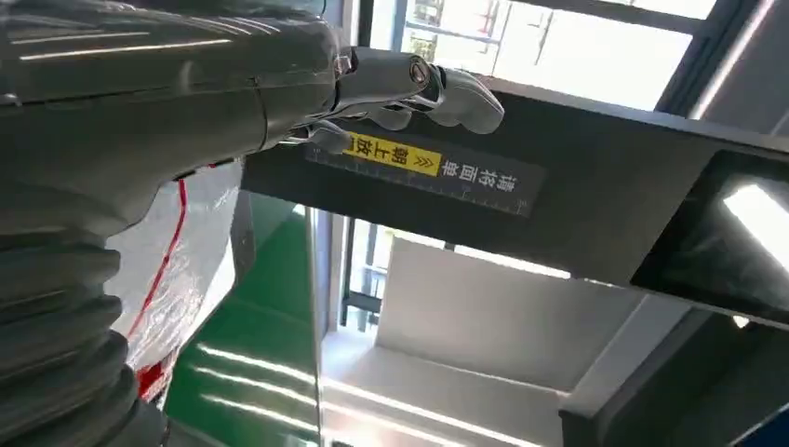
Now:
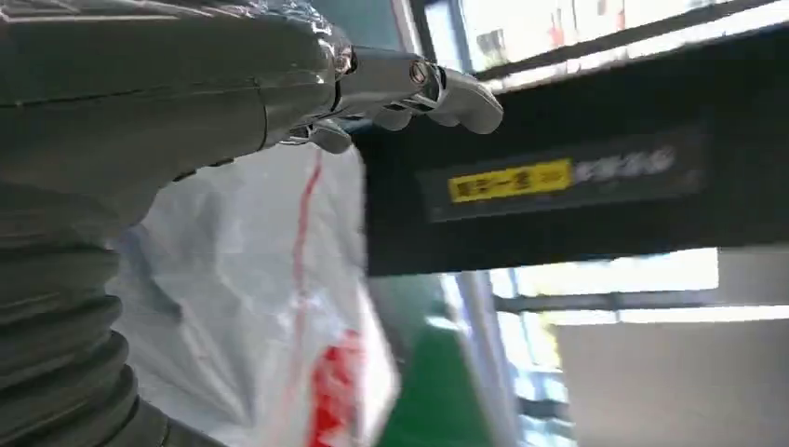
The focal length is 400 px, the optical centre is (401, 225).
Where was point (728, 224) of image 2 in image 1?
[532, 244]
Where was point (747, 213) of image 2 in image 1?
[546, 240]
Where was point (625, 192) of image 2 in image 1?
[475, 196]
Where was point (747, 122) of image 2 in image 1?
[572, 179]
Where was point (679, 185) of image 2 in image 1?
[513, 205]
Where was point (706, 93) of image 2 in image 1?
[558, 147]
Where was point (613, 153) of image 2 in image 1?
[475, 164]
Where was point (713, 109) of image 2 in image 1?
[557, 160]
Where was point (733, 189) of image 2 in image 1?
[545, 221]
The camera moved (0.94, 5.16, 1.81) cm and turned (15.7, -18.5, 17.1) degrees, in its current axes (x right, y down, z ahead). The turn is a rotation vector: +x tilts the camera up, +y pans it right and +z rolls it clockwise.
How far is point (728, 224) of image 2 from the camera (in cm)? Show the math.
Same point in image 1: (532, 244)
Lens distortion: small
Without the rotation = (532, 244) rotated by (-15.7, 18.5, -17.1) degrees = (725, 300)
Parallax in y = 300 - 224 = 76 px
Pixels from centre = 300 - 225 = 75 px
Depth = (focal length × move down - pixels from centre × move ahead) / parallax = (400 × 5.16 - 75 × 1.81) / 76 = (2064 - 135.75) / 76 = 1928.25 / 76 = 25.4 cm
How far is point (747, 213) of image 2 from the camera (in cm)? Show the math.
Same point in image 1: (546, 240)
Lens distortion: small
Without the rotation = (546, 240) rotated by (-15.7, 18.5, -17.1) degrees = (743, 290)
Parallax in y = 290 - 213 = 77 px
Pixels from centre = 290 - 225 = 65 px
Depth = (focal length × move down - pixels from centre × move ahead) / parallax = (400 × 5.16 - 65 × 1.81) / 77 = (2064 - 117.65) / 77 = 1946.35 / 77 = 25.3 cm
